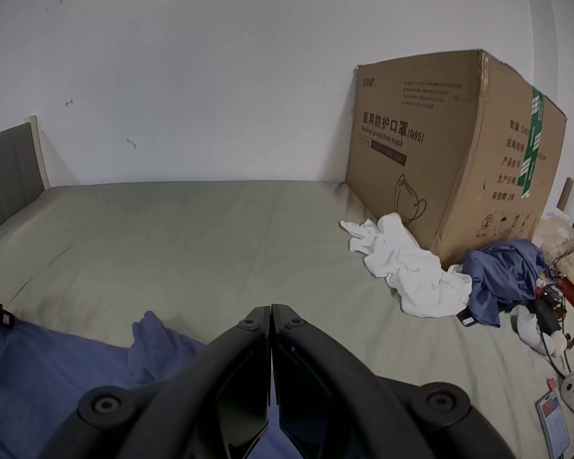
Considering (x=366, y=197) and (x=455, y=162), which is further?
(x=366, y=197)

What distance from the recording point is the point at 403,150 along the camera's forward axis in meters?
0.57

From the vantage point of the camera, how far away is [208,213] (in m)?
0.67

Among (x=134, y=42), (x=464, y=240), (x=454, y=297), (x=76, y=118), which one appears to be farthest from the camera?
(x=76, y=118)

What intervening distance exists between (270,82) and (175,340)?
2.814 feet

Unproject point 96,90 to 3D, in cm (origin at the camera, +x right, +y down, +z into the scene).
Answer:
(-79.9, -56.5, 65.2)

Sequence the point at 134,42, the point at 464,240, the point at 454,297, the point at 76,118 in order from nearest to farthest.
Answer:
the point at 454,297 → the point at 464,240 → the point at 134,42 → the point at 76,118

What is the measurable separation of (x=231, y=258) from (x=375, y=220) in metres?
0.46

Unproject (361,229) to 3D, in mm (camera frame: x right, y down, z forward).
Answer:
(200, 3, 616)

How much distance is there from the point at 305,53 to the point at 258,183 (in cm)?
54.6

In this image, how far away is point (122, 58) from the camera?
0.61 m

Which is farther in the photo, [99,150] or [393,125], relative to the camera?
[99,150]

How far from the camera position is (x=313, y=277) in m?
0.48

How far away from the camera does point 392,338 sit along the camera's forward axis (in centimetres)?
35.1

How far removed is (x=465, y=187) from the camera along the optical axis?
0.38 m

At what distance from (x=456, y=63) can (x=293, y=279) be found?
56.1 cm

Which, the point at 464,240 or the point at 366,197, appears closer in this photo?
the point at 464,240

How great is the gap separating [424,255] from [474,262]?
0.12 m

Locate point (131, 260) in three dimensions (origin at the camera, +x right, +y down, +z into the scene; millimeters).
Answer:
(-350, 78, 459)

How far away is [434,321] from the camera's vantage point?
37.5cm

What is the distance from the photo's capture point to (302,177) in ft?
3.23

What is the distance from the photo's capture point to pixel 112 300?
35.5cm

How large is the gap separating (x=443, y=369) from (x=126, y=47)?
1.32 m
